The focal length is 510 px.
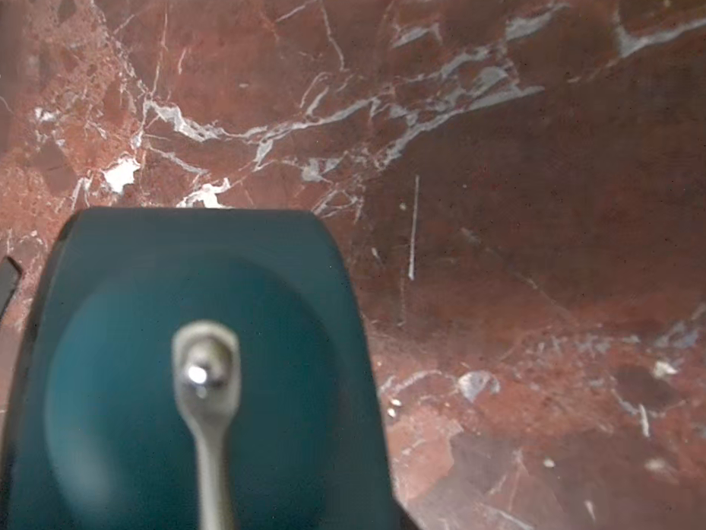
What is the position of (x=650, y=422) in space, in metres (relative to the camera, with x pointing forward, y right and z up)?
(0.188, 0.079, -0.040)

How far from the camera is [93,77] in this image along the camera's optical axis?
0.232 meters

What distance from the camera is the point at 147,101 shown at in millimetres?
225

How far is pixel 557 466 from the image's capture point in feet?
0.635

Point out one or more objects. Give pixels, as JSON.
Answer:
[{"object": "dark-teal alarm", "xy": [186, 404]}]

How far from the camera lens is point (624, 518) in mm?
191

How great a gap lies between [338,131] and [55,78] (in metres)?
0.162

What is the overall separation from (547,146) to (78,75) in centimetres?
21.3

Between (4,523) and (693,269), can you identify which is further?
(693,269)

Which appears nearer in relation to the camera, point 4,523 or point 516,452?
point 4,523

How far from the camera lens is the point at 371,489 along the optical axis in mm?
74

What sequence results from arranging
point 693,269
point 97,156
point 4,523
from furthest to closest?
point 97,156, point 693,269, point 4,523

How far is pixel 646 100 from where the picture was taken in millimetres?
185

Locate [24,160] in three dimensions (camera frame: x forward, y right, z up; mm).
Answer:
(245, -180, 52)

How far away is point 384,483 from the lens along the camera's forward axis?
0.248 ft

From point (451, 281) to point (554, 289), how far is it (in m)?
0.029

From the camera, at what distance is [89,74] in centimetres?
23.4
